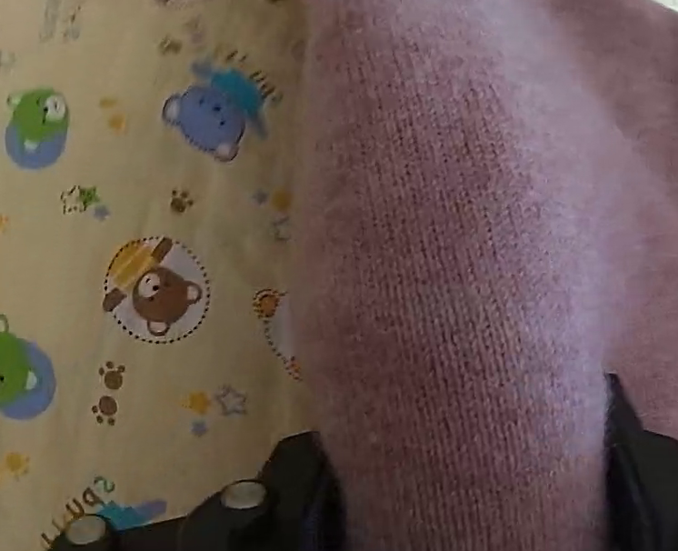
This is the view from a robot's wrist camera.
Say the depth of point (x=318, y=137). 10.3 cm
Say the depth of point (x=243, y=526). 7.7 cm
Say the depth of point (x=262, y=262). 16.6 cm
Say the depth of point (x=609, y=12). 16.6 cm
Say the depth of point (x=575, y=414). 8.5 cm
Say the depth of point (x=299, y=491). 8.6 cm
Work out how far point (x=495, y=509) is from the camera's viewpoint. 7.9 cm
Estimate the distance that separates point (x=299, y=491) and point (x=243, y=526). 1.3 cm
